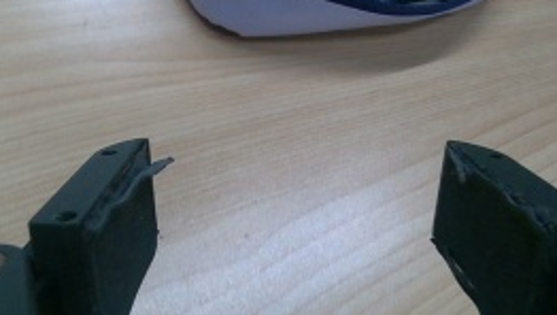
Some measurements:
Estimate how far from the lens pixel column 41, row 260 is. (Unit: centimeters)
7.0 cm
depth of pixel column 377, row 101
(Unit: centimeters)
23.4 cm
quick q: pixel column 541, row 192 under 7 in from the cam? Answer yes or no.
yes
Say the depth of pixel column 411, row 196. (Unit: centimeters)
20.3 cm
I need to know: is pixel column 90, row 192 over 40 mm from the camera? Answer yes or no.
yes
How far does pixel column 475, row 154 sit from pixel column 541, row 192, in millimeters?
17 mm
